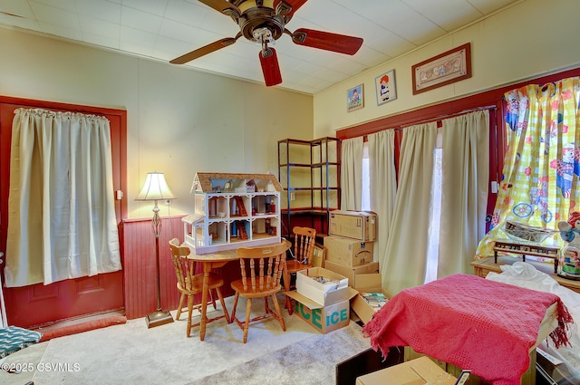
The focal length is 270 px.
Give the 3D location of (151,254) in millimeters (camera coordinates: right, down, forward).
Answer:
(-1458, 650, 2891)

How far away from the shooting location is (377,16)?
2.22 meters

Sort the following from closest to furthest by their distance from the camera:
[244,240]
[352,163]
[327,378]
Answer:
[327,378], [244,240], [352,163]

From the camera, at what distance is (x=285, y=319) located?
9.11 ft

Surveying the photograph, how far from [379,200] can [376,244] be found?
0.51m

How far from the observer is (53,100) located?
249cm

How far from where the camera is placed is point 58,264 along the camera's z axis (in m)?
2.50

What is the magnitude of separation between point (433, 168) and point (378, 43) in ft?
4.32

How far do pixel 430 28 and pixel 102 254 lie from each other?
12.1 ft

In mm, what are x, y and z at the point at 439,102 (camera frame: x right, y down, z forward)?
(1449, -867, 2646)

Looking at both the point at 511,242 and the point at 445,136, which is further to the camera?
the point at 445,136

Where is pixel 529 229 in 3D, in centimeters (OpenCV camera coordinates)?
(166, 26, 189)

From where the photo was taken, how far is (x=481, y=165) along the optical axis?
2.33 m

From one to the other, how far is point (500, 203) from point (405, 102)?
4.46 feet

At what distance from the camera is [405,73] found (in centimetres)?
289

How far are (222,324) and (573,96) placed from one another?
3322mm

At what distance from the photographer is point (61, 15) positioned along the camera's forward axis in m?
2.17

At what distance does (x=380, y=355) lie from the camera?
1.61 m

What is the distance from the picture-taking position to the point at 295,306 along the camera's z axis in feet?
9.53

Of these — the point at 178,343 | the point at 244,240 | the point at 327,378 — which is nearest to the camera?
the point at 327,378

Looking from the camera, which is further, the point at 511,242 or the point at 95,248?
the point at 95,248

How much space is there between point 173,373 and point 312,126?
3391 mm
